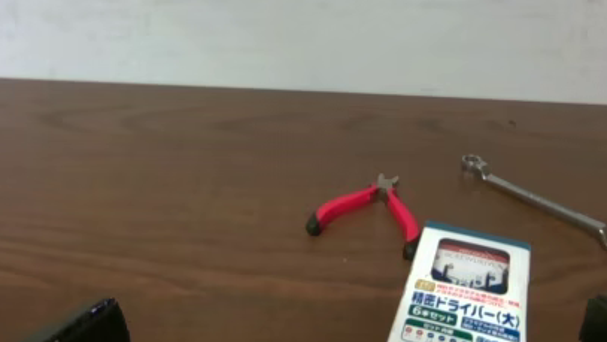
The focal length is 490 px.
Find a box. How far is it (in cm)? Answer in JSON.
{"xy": [460, 318], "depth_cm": 28.4}
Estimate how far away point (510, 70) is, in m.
0.597
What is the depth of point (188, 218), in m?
0.391
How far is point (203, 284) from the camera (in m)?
0.331
